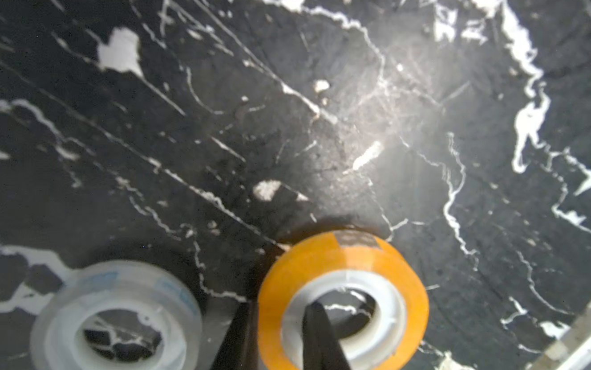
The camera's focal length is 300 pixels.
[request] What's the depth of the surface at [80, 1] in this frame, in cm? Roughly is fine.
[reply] 6 centimetres.
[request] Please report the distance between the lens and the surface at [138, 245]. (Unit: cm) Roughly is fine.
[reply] Approximately 9 centimetres.
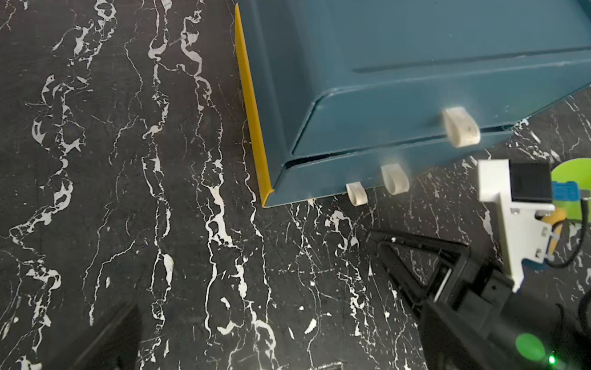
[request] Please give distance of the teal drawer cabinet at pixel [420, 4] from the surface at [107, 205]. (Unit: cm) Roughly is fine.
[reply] Looks like 31 centimetres.
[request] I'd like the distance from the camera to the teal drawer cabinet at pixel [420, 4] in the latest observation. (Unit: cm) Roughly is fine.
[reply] That's 15 centimetres.
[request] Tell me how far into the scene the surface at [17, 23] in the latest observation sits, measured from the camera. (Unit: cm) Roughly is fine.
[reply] Roughly 32 centimetres.
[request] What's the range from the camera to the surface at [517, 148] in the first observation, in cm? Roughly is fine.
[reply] The surface at [517, 148] in the first observation sits about 10 centimetres away.
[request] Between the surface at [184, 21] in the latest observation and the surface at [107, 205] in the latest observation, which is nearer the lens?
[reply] The surface at [107, 205] in the latest observation is closer.
